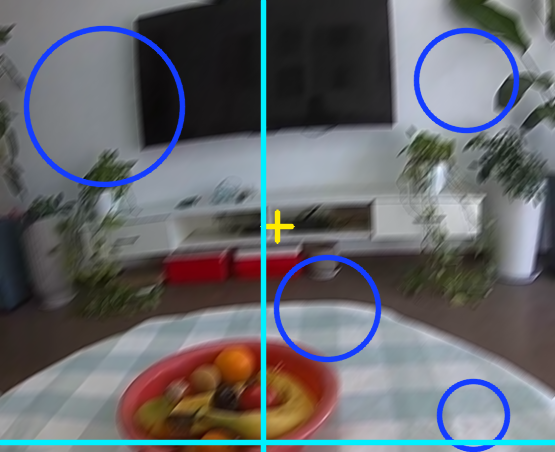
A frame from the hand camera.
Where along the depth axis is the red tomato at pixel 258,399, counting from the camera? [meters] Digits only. 0.34
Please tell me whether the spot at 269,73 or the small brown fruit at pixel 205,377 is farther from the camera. spot at 269,73
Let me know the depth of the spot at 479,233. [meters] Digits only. 2.01
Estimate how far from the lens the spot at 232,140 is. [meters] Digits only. 2.38
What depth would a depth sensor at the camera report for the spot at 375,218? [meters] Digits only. 2.02
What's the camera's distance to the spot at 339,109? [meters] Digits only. 2.22
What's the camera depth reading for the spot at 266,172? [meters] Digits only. 2.40
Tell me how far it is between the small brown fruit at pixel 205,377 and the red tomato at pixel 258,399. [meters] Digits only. 0.08
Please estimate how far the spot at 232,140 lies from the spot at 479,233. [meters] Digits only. 1.37
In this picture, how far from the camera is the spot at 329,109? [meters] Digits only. 2.23
